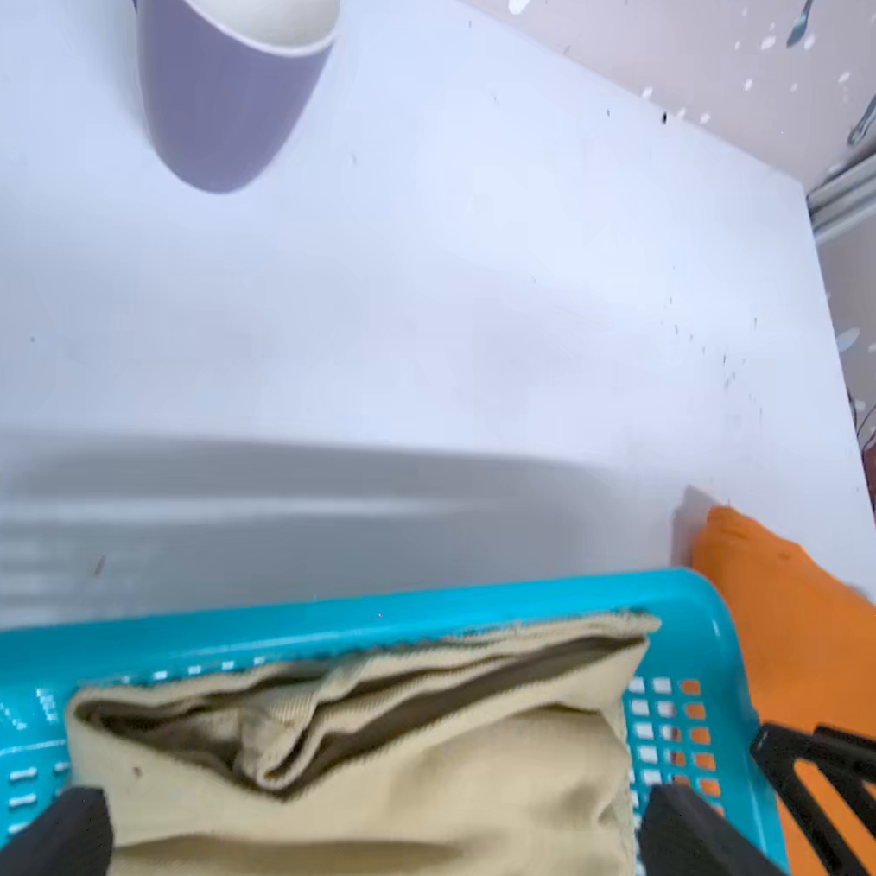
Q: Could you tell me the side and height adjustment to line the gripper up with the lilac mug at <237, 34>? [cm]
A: Shift 5.6 centimeters left and 13.1 centimeters up.
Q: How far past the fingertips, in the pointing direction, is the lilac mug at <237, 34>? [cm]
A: It's 21.2 centimeters.
